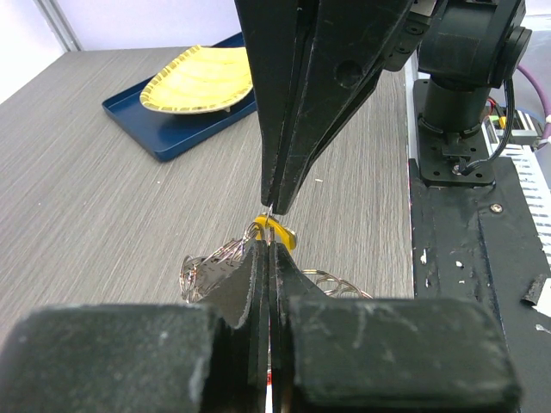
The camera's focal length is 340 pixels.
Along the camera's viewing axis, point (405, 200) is 34 centimetres out.
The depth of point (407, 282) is 28 centimetres.
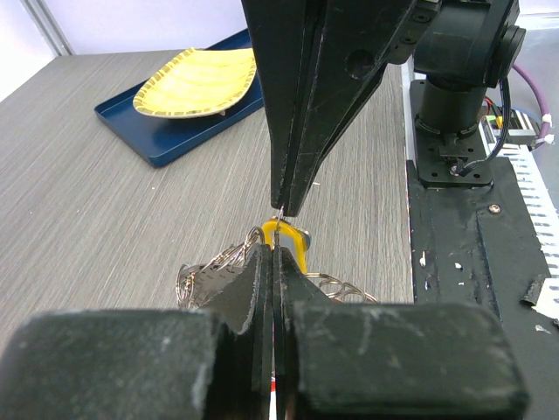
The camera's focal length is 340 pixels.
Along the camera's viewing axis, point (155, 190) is 40 centimetres out.
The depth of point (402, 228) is 32 centimetres.
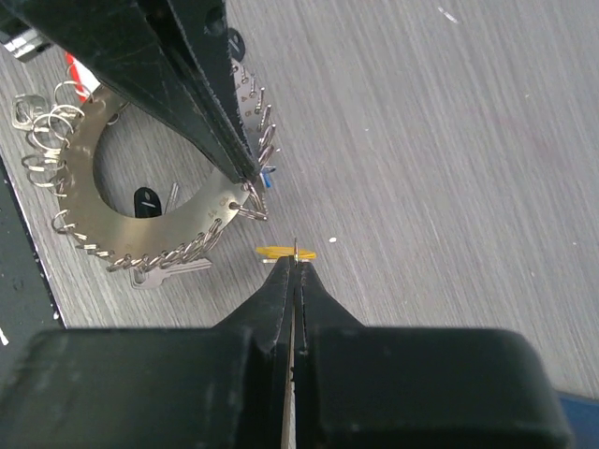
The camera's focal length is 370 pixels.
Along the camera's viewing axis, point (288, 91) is 28 centimetres out.
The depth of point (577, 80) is 38 centimetres.
